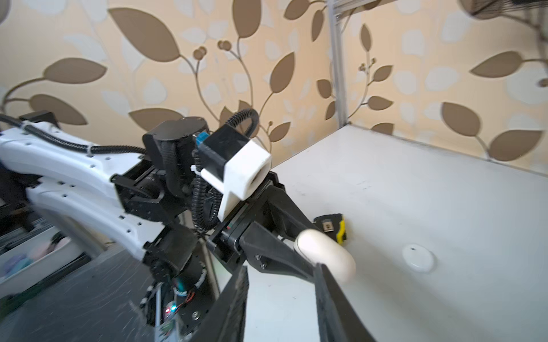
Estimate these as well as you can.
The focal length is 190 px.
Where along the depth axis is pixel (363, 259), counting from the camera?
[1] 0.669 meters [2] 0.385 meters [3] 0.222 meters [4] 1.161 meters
[2] 0.385 meters
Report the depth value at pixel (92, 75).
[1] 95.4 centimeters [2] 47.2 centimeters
[2] 47.2 centimeters
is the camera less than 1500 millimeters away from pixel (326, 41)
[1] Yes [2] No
[1] Yes
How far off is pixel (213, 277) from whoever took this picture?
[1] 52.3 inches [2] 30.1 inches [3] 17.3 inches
[3] 17.3 inches
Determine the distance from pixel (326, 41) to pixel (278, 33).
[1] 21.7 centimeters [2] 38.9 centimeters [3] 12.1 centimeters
[1] 21.7 centimeters
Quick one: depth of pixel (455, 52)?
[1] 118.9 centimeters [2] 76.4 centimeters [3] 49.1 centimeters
[3] 49.1 centimeters
